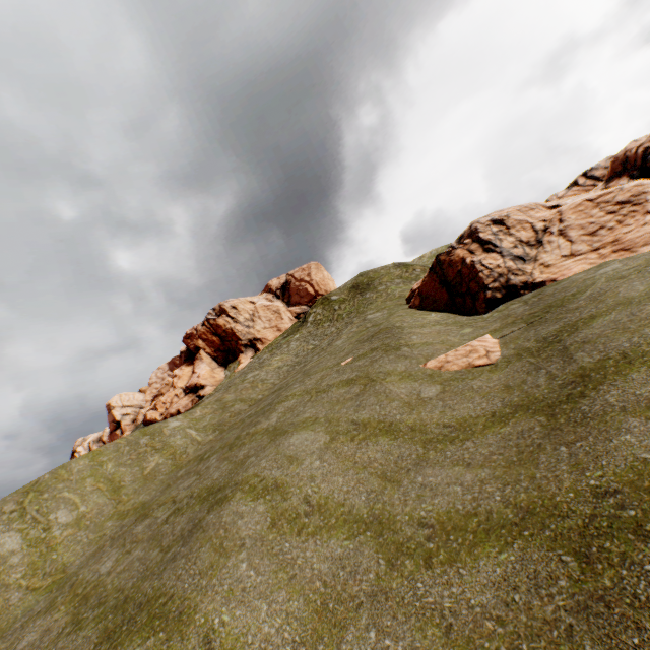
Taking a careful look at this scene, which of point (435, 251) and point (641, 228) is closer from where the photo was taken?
point (641, 228)

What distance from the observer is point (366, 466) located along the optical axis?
8844 mm

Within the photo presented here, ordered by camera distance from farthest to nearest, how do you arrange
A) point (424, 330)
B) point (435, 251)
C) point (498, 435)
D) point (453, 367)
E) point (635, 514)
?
point (435, 251)
point (424, 330)
point (453, 367)
point (498, 435)
point (635, 514)

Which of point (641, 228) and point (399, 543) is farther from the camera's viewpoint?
point (641, 228)

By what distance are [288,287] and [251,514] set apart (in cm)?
4813

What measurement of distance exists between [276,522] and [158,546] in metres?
4.68

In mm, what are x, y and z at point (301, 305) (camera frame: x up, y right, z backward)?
(3228, -3890, -52969)

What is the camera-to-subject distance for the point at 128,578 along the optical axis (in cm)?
912

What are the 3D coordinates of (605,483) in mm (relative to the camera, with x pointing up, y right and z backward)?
(-2302, 4067, -4707)

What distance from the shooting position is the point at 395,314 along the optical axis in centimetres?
2517

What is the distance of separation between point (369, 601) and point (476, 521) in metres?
2.25

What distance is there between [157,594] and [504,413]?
907cm

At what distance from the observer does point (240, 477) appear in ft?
34.9

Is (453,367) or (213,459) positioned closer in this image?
(453,367)

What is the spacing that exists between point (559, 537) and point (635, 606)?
3.79ft

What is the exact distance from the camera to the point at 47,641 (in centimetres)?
865

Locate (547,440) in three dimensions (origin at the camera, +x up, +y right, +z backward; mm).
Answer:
(-2236, 4325, -6305)

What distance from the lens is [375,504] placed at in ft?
24.4

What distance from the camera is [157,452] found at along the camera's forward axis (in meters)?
19.8

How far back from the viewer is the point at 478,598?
14.8 ft

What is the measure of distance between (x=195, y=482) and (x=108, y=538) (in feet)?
14.1

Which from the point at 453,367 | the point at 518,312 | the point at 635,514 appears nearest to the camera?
the point at 635,514

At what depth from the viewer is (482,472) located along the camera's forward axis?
6.70 metres
